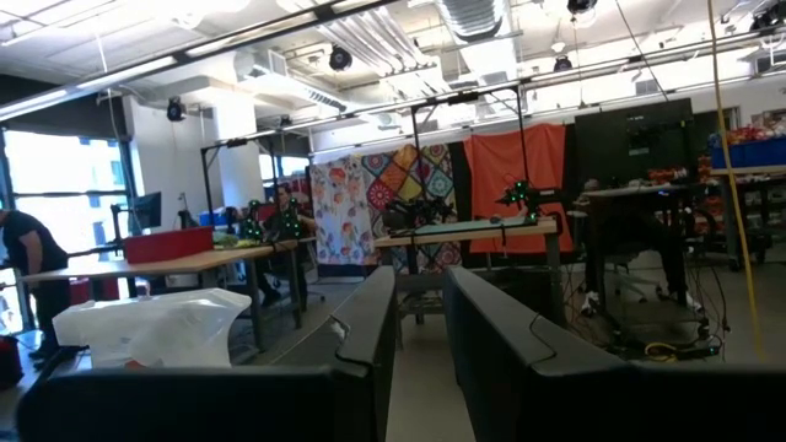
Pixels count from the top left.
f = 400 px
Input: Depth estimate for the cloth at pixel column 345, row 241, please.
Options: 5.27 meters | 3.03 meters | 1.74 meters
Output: 5.27 meters
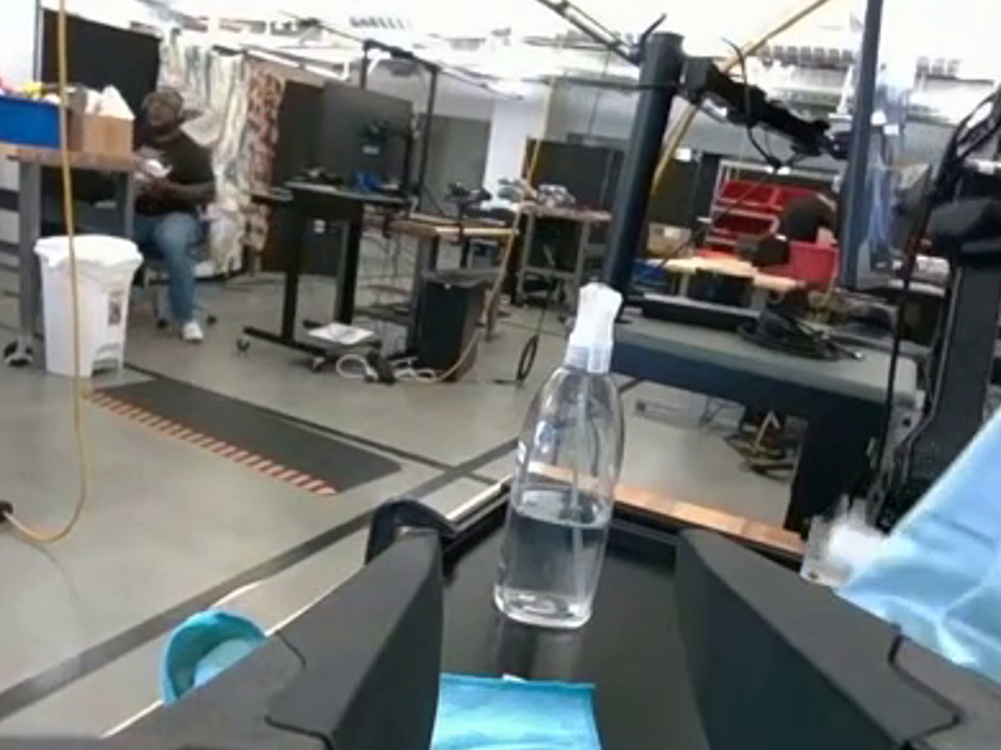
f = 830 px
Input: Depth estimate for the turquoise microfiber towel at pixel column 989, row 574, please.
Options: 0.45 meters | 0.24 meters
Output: 0.45 meters
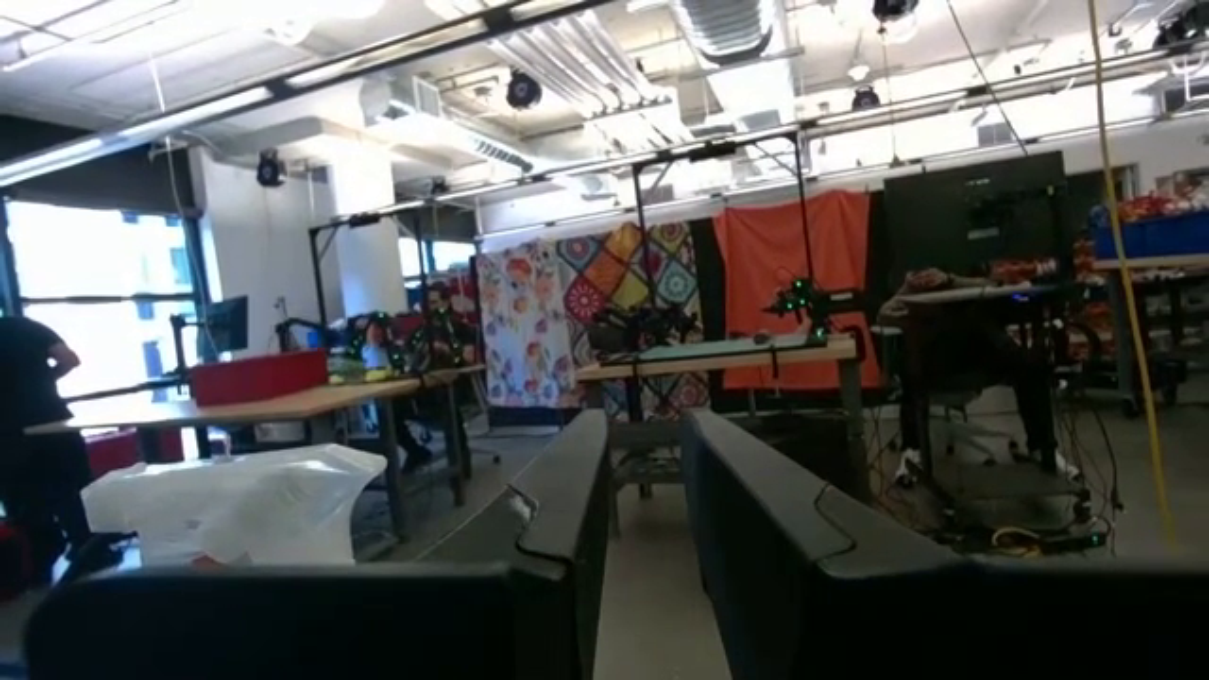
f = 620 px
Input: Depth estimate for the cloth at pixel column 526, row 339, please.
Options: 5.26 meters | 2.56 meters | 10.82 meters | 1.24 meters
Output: 5.26 meters
